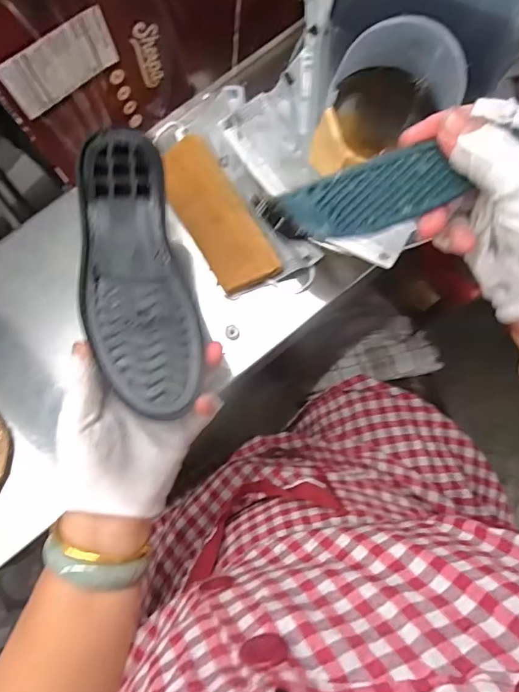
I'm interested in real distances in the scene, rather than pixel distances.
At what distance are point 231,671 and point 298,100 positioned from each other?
39.2 centimetres

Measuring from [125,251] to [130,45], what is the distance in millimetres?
165

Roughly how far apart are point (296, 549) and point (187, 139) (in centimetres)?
35.8

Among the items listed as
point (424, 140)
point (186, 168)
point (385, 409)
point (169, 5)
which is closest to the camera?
point (424, 140)

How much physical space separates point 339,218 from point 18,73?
242 millimetres

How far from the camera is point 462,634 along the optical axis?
8.25 inches

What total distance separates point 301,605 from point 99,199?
0.904 ft

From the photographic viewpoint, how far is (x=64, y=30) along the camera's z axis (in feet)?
0.98

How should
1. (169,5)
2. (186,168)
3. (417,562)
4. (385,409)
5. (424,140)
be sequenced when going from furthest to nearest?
(385,409)
(186,168)
(169,5)
(417,562)
(424,140)

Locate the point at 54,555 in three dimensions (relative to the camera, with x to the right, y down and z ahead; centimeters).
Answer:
(-13.5, 13.8, 28.8)

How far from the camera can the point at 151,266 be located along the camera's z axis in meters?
0.30

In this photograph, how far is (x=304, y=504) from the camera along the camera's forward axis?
0.39 meters

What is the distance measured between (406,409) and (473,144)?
31.8 cm

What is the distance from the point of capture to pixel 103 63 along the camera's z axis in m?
0.34

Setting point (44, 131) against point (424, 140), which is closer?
point (424, 140)

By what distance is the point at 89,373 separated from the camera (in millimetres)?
282

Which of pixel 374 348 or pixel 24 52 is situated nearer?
pixel 24 52

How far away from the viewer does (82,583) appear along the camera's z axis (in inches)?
11.00

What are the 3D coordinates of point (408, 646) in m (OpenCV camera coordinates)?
(0.070, 0.142, 0.209)

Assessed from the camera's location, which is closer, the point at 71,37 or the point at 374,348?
the point at 71,37

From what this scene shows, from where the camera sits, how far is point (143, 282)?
303 millimetres

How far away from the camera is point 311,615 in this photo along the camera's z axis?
0.762ft

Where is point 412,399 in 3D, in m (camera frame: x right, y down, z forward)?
(0.161, 0.057, 0.475)
